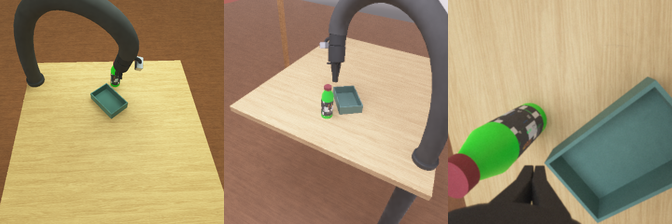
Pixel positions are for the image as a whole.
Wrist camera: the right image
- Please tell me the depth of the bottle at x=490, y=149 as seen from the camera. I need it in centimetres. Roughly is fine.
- About 15 cm
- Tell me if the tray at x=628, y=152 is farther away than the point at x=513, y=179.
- No
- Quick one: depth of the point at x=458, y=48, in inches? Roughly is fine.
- About 11 in
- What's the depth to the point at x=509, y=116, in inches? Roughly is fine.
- About 8 in
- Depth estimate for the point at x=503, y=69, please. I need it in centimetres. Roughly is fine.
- About 26 cm
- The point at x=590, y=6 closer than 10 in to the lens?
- Yes
